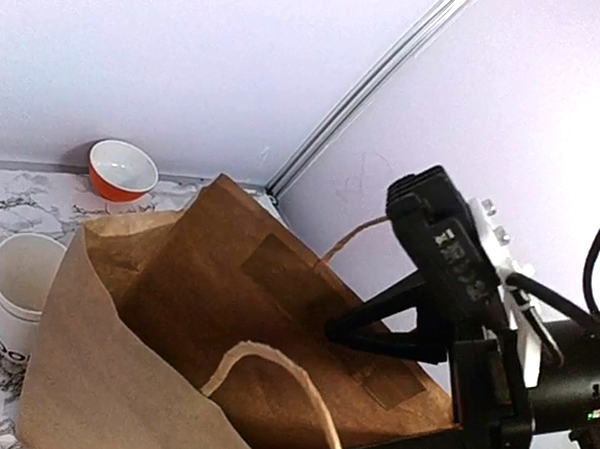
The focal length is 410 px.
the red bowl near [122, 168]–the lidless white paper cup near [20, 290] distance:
337 mm
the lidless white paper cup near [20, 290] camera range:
337 mm
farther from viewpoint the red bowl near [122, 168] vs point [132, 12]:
the red bowl near [122, 168]
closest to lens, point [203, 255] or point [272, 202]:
point [203, 255]
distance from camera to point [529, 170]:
655 mm
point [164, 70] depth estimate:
587 mm
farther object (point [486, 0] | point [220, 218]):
point [486, 0]
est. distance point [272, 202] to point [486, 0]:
648 mm
